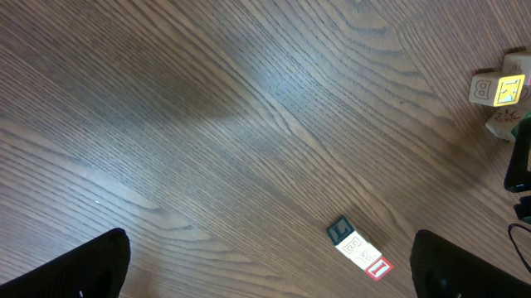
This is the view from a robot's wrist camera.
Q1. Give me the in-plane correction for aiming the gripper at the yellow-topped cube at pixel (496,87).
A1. right: 23.0 centimetres; up: 1.1 centimetres

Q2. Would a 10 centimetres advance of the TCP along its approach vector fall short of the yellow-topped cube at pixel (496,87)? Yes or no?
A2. yes

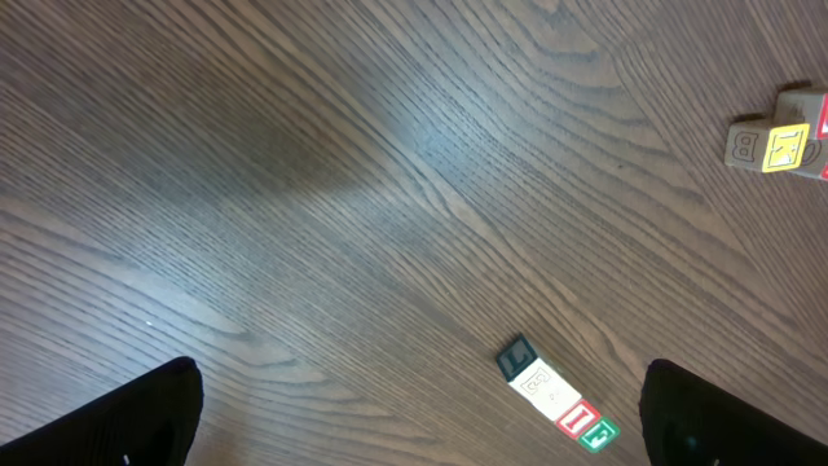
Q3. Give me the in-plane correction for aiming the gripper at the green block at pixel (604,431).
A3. right: 15.4 centimetres; down: 22.1 centimetres

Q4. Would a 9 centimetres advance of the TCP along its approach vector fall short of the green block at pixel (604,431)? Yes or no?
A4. yes

